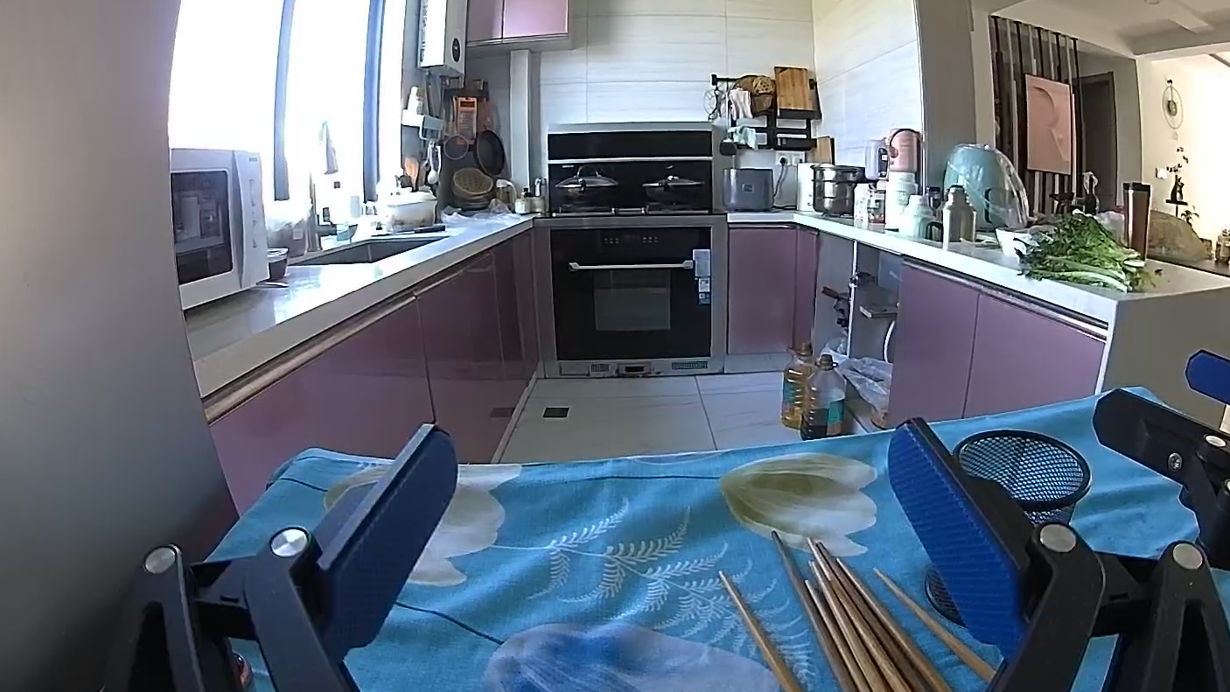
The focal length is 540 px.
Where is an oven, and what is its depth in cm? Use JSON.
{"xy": [633, 288], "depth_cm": 254.5}
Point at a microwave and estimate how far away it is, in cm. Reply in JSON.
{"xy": [216, 189], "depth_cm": 62.6}
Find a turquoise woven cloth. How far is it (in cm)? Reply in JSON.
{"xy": [561, 671], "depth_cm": 22.5}
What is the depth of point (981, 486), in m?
0.080
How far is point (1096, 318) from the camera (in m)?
0.688
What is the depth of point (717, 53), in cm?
290.5
